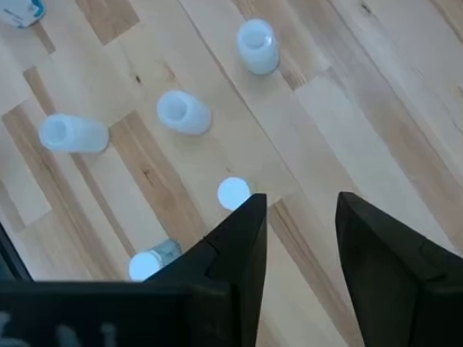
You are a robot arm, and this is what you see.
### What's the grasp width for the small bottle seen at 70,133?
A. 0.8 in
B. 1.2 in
B. 1.2 in

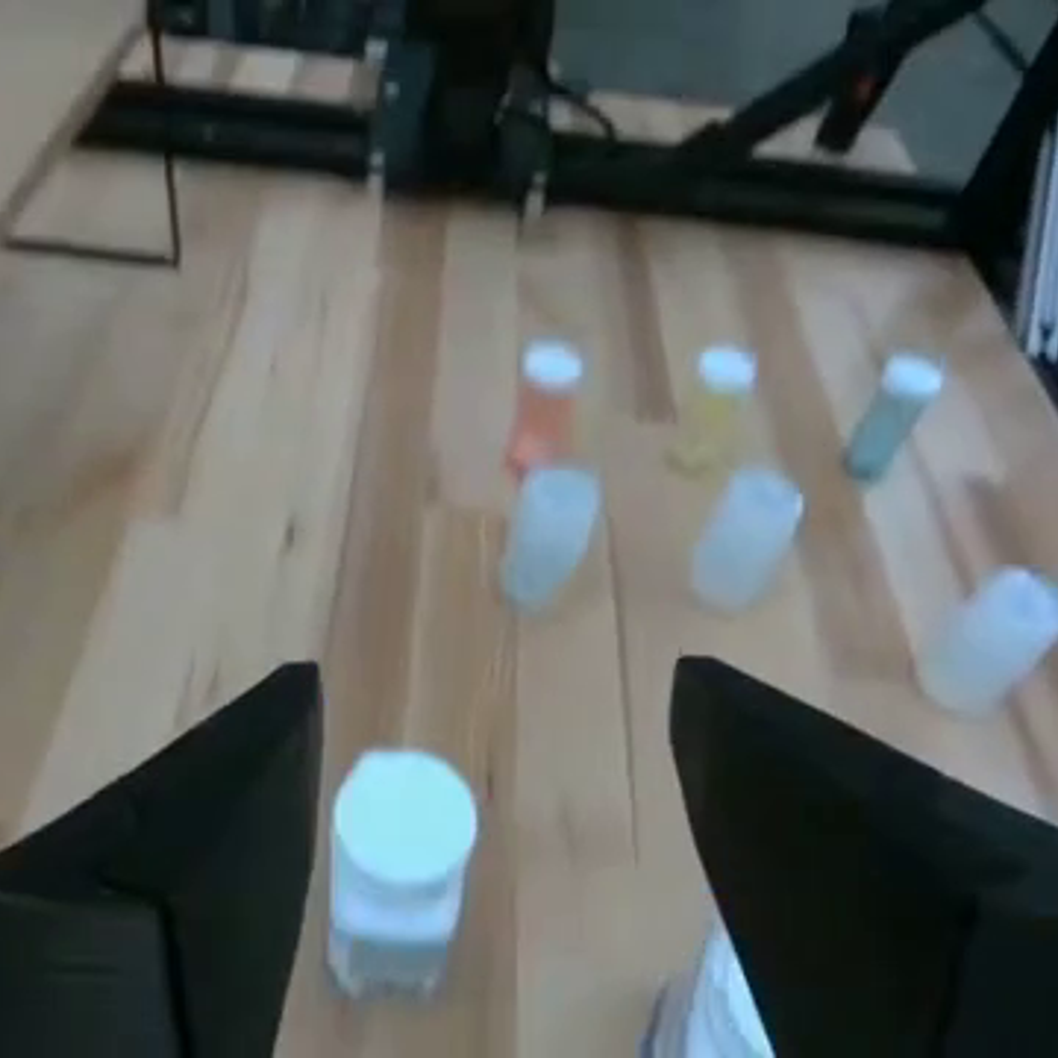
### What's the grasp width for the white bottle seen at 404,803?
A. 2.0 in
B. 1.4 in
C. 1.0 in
B. 1.4 in

